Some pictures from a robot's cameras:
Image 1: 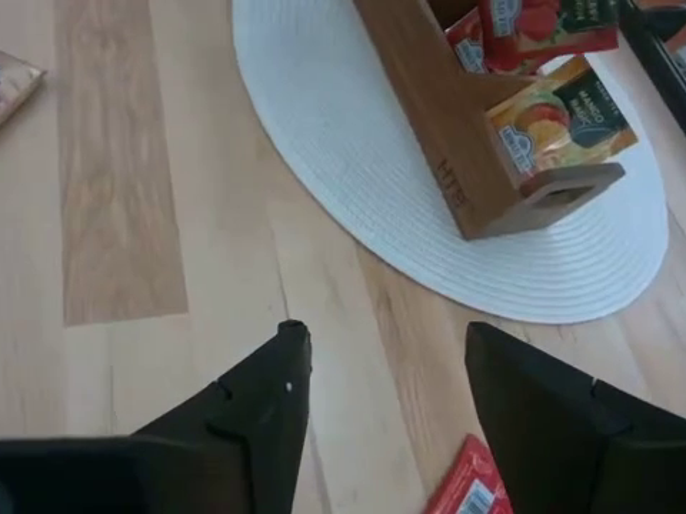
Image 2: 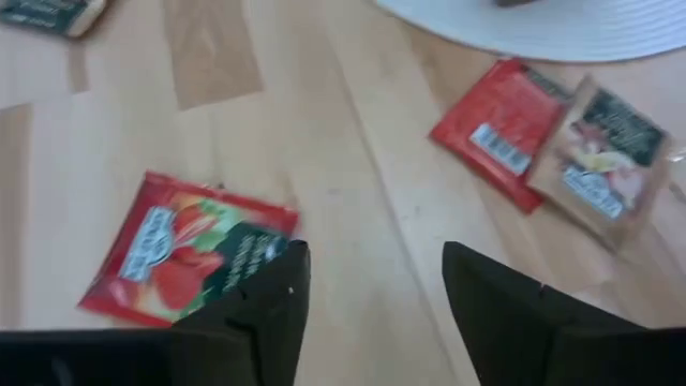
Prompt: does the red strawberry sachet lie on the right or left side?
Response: Left.

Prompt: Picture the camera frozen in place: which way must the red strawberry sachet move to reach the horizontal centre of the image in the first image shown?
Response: Left.

